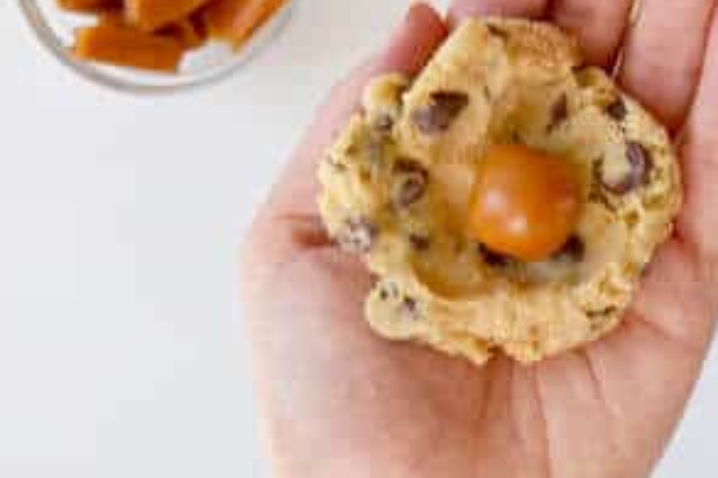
What's the camera's distance to the raw cookie dough at 437,180 in mm? No need to be exact. Answer: Approximately 487 millimeters.
depth check: the spot at pixel 444,270 beyond the spot at pixel 346,40? Answer: No.
The spot at pixel 508,251 is how far from the camera in mm? No need to be exact. Answer: Approximately 482 millimeters.
How far away from the viewer does the spot at pixel 398,148 sit in mm? No need to be exact. Answer: Approximately 483 millimeters.
how far away is the spot at pixel 444,270 from the raw cookie dough at 437,180
(in mm) No need to be exact. Answer: Approximately 20 millimeters.
Straight-line distance, the spot at pixel 346,40 to the spot at pixel 508,251 in mm? No need to be exact. Answer: Approximately 110 millimeters.
